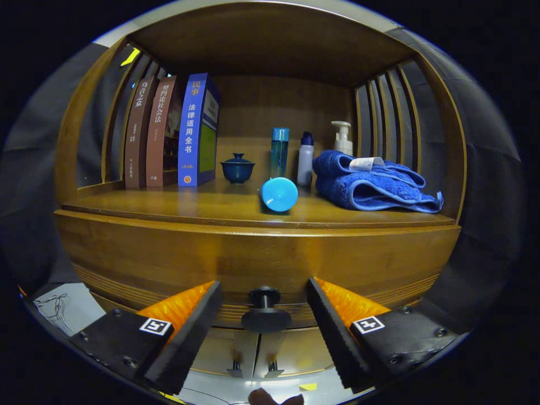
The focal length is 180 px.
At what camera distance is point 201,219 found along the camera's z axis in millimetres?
130

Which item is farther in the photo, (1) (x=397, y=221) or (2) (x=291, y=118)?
(2) (x=291, y=118)

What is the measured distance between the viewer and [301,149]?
0.38 meters

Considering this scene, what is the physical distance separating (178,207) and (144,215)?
36 millimetres

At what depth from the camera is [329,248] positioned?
0.428 ft

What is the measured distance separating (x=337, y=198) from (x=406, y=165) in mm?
198

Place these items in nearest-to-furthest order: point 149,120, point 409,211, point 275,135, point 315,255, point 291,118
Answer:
point 315,255 < point 409,211 < point 149,120 < point 275,135 < point 291,118

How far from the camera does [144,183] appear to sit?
28.2 cm

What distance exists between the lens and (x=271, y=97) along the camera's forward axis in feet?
1.38

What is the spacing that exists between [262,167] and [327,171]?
0.25m

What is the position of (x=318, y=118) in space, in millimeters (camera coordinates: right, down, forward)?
(133, -264, 444)

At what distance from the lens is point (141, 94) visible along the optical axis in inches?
8.67

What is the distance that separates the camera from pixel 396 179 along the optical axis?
0.622 ft

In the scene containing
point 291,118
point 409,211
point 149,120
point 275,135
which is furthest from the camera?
point 291,118

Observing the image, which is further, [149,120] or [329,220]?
[149,120]

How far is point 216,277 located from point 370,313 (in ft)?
0.38

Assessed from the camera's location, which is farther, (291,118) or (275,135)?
(291,118)

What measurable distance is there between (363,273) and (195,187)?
0.945 feet

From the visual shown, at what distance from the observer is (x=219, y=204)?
18.0 cm

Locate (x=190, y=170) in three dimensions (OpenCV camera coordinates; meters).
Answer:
(-0.141, -0.067, 0.302)

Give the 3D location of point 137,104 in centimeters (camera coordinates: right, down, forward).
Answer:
(-24.2, -21.3, 22.5)

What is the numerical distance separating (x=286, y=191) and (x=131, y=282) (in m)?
0.18

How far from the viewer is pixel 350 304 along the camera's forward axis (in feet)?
0.30
